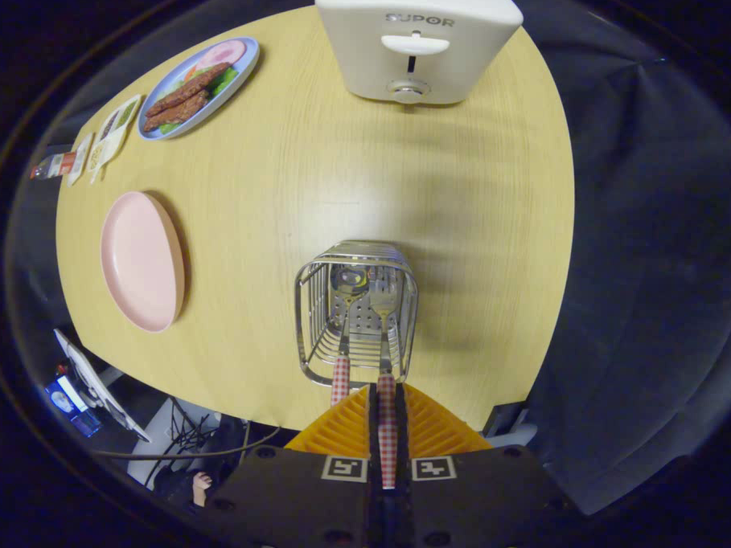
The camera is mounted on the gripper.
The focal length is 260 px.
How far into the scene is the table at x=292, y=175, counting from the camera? Around 9.3 inches.
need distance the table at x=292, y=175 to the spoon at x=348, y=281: About 5.3 inches, straight-line.
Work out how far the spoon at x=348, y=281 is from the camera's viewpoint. Looks like 9.3 inches.
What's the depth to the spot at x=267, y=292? The spot at x=267, y=292 sits about 10.4 inches away.
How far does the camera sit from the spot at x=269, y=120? Close to 8.6 inches.
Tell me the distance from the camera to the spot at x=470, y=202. It's 9.0 inches away.
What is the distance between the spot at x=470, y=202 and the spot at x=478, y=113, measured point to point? I'd say 4.7 inches.
